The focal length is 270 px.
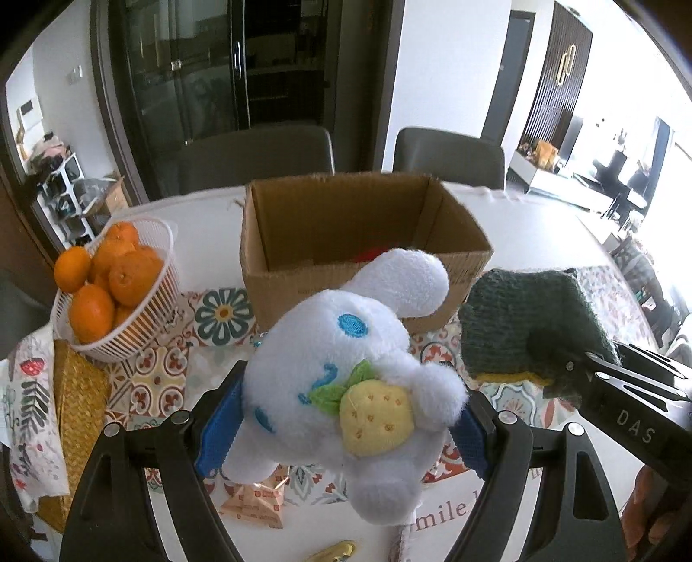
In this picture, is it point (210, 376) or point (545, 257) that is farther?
point (545, 257)

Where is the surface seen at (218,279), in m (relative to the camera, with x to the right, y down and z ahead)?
(-0.192, -0.023, 0.378)

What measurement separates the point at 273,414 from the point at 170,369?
0.290 m

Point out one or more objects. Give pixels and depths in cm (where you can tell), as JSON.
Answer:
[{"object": "dark slatted panel", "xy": [559, 81]}, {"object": "white plush toy", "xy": [355, 379], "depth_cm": 8.4}, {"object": "dark glass-door cabinet", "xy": [194, 72]}, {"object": "cardboard box", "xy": [369, 260]}]

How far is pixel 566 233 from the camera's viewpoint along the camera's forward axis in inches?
21.52

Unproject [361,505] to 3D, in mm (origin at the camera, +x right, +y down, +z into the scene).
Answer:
(6, 68, 65)

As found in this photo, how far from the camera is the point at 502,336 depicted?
13.1 cm

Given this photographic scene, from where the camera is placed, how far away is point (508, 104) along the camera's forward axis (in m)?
1.893

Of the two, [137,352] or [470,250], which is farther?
[137,352]

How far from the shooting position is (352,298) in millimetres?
105

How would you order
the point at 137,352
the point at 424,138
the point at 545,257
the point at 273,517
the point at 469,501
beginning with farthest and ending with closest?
1. the point at 424,138
2. the point at 545,257
3. the point at 137,352
4. the point at 469,501
5. the point at 273,517

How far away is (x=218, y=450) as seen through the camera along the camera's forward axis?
68 mm

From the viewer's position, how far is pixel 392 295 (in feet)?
0.392

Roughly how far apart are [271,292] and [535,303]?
18.8 cm

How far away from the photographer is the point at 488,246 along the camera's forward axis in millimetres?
234

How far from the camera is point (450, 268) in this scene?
22.9cm

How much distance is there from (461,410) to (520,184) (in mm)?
2916

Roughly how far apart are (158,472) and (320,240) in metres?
0.376
